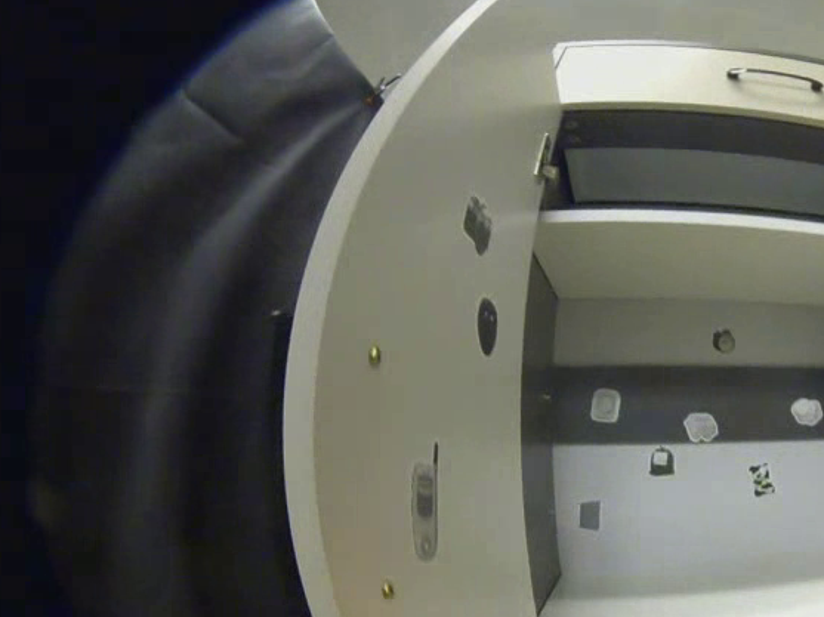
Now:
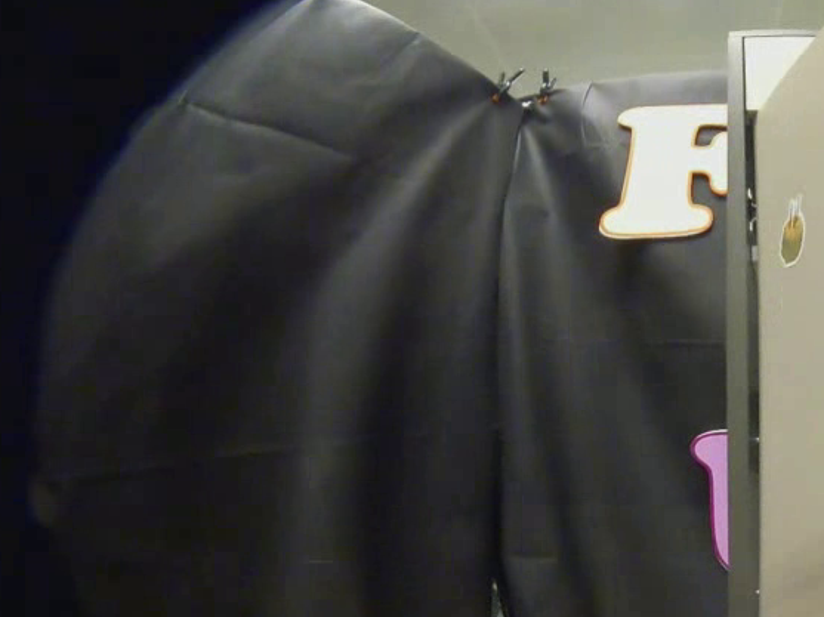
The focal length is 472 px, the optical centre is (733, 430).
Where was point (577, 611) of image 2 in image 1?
hidden
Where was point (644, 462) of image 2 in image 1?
hidden
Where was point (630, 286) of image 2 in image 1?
hidden
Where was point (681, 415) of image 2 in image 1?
hidden
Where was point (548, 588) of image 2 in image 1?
hidden
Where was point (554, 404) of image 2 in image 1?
hidden
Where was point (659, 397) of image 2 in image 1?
hidden
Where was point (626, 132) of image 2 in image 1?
hidden
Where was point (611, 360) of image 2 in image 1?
hidden
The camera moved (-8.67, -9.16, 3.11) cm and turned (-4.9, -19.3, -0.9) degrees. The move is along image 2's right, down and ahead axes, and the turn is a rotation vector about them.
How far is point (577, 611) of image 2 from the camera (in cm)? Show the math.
In image 1: hidden, so can't triangulate
Depth ≈ 71.8 cm
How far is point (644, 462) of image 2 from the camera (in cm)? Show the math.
In image 1: hidden, so can't triangulate
Depth ≈ 71.6 cm
